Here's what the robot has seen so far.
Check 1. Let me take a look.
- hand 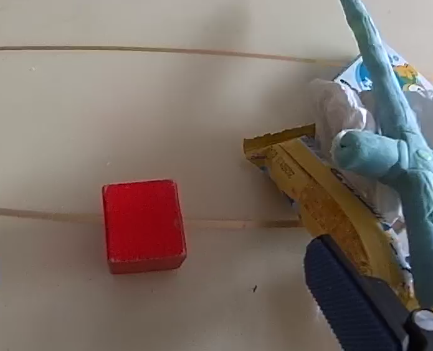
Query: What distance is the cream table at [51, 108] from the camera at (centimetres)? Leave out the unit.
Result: 18.1
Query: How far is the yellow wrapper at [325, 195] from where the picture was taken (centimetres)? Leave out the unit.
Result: 14.4
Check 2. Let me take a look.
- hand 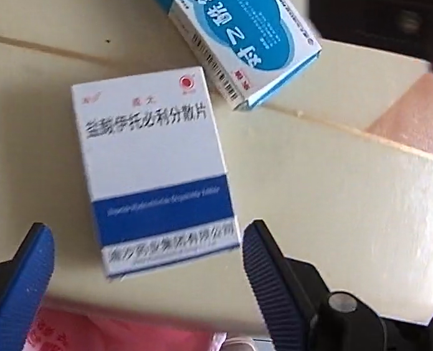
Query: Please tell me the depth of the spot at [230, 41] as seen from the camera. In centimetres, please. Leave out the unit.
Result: 17.3
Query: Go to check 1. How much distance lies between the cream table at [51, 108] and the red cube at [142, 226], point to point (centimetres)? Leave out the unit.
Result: 9.0
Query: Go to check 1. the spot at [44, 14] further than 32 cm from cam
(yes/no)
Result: No.
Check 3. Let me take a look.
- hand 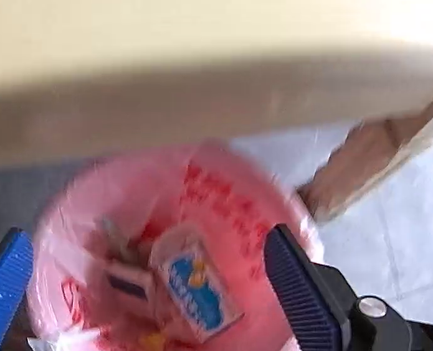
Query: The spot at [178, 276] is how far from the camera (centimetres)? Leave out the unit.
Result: 46.6
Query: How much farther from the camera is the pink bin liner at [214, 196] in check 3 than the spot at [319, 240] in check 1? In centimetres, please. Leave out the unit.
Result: 31.9
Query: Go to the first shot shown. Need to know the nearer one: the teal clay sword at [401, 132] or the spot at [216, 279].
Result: teal clay sword at [401, 132]
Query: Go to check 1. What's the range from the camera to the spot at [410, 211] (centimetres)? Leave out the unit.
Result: 12.0
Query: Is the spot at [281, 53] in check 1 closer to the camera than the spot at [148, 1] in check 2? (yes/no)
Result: No.
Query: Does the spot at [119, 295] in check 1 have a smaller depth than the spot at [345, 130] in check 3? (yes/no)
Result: Yes.
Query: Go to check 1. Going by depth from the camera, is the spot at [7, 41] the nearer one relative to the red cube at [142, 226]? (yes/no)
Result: No.
